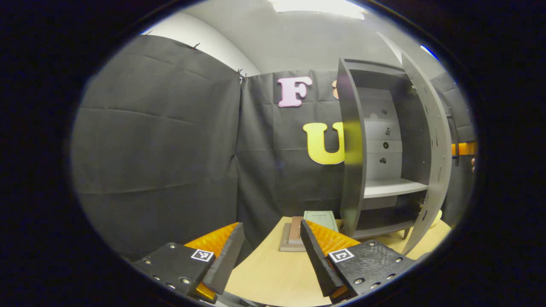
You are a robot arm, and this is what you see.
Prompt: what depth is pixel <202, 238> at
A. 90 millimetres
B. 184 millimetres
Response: A. 90 millimetres

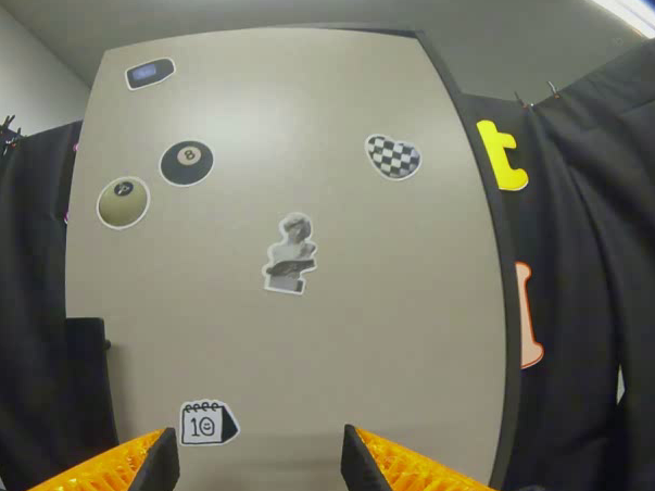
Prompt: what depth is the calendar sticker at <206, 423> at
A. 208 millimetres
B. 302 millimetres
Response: A. 208 millimetres

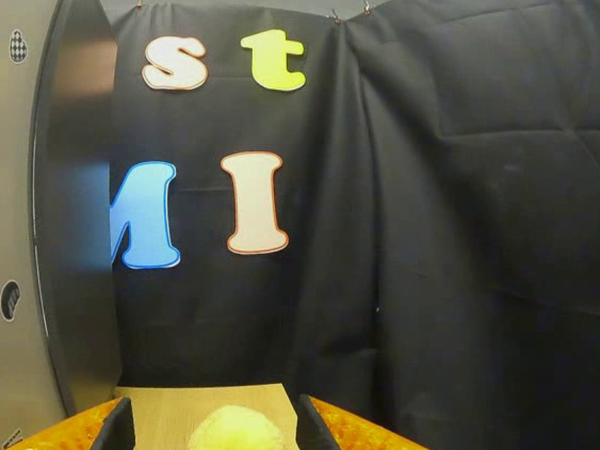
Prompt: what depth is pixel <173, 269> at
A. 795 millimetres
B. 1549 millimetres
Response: A. 795 millimetres

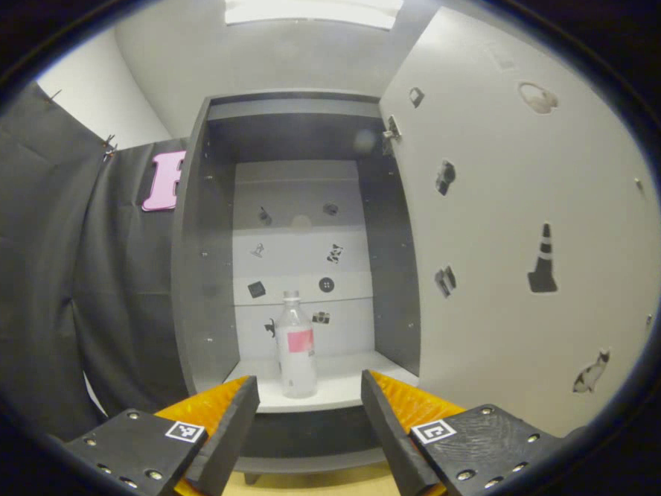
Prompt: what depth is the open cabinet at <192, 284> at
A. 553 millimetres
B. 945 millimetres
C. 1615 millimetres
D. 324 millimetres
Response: D. 324 millimetres

